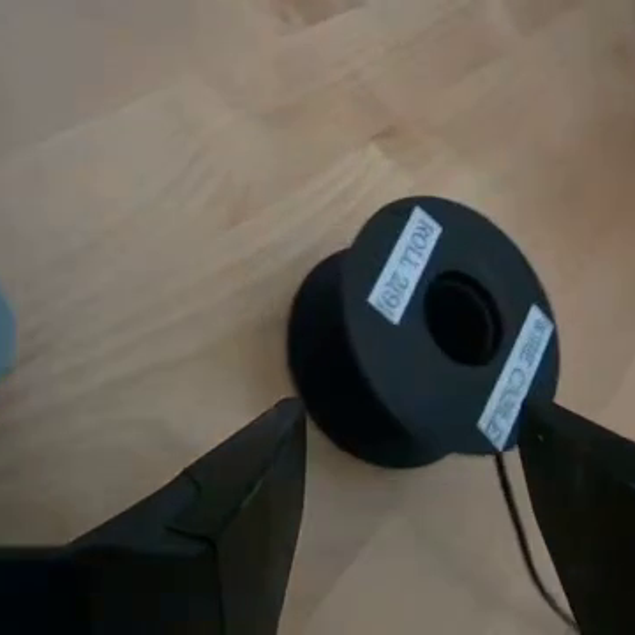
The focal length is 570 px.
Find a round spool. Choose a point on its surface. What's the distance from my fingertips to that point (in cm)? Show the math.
Where the fingertips would meet: at (414, 422), depth ≈ 11.0 cm
Round spool: at (422, 337), depth ≈ 13.8 cm
Ahead = object depth - fingertip depth = 13.8 - 11.0 = 2.8 cm
Right of the fingertips ≈ 0.5 cm
Down from the fingertips ≈ -1.5 cm
Straight-line distance = √(ahead² + right² + down²) = √(2.8² + 0.5² + (-1.5)²) = 3.2 cm
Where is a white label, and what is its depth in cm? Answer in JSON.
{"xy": [403, 270], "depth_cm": 14.2}
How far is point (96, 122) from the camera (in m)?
0.151
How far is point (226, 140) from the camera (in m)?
0.169
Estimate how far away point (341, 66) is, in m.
0.201
